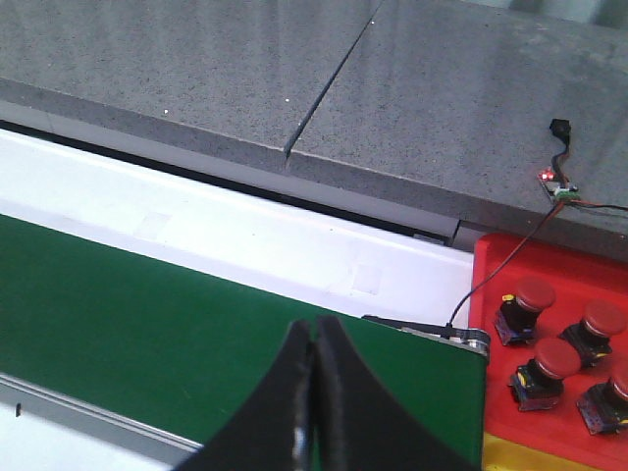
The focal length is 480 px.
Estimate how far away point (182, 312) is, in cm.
43.6
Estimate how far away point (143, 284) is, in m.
0.456
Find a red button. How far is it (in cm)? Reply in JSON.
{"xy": [556, 358], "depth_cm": 41.7}
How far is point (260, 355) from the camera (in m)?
0.411
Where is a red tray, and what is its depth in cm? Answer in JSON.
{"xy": [581, 279], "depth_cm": 57.2}
